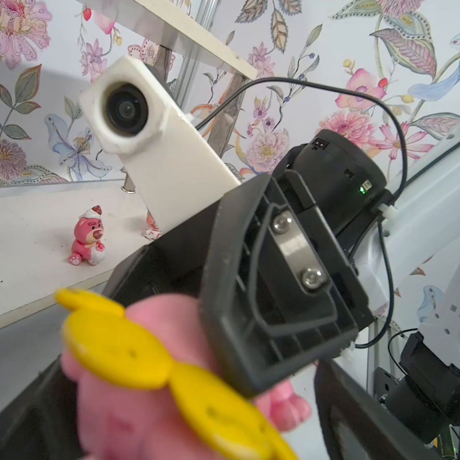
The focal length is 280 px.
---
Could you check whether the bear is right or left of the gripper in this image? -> Left
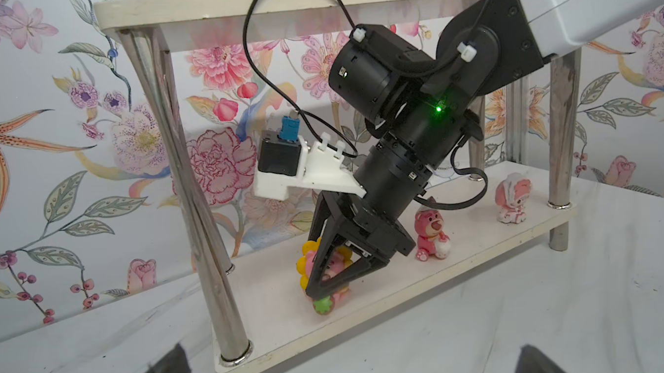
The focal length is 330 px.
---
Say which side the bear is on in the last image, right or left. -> Right
